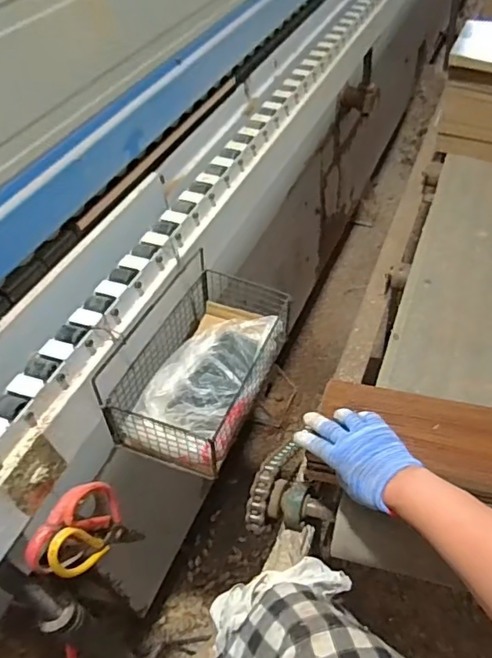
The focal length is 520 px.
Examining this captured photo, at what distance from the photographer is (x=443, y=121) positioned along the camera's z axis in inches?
51.85

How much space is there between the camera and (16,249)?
0.651m

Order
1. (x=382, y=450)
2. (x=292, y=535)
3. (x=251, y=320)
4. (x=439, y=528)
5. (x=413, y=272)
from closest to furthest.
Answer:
1. (x=439, y=528)
2. (x=382, y=450)
3. (x=292, y=535)
4. (x=251, y=320)
5. (x=413, y=272)

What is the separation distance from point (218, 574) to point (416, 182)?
1.132 meters

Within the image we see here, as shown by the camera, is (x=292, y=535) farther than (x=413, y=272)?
No

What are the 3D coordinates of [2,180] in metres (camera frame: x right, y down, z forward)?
(-0.245, -0.147, 0.643)

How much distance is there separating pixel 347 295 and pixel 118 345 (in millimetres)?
1510

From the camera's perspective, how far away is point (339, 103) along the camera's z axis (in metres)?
1.643

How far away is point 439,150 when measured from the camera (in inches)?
52.90

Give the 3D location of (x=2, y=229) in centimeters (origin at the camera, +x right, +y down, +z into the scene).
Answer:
(-24.7, -9.7, 63.9)

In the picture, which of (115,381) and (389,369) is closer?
(115,381)

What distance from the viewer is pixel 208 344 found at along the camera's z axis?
771mm

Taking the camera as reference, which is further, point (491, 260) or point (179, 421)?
point (491, 260)

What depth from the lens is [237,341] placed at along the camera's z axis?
0.749 metres

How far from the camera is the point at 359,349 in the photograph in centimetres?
94.2

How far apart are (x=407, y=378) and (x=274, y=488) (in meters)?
0.270

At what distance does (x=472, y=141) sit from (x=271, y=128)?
25.26 inches

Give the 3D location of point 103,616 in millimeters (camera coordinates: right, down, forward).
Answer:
(-321, 675, 1203)

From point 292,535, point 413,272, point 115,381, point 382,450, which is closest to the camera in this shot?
point 382,450

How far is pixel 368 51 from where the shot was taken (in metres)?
1.501

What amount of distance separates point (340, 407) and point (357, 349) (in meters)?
0.305

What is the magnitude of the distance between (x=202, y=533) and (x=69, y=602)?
2.439 ft

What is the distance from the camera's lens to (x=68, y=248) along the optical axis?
0.725 meters
